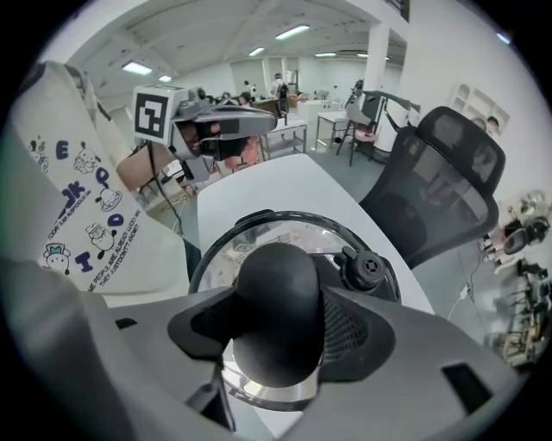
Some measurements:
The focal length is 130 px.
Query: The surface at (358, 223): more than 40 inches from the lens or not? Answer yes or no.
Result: no
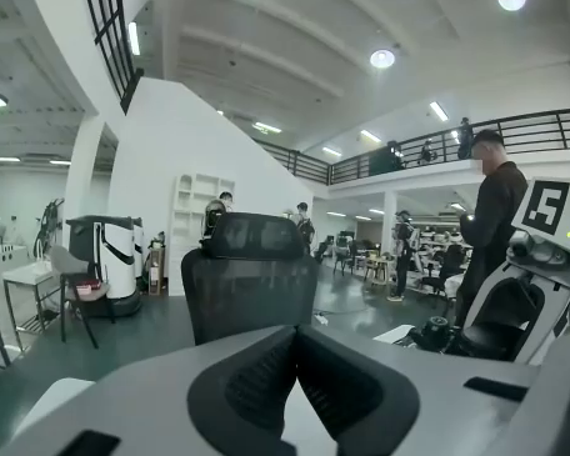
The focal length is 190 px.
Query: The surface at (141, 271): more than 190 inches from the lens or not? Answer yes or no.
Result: no
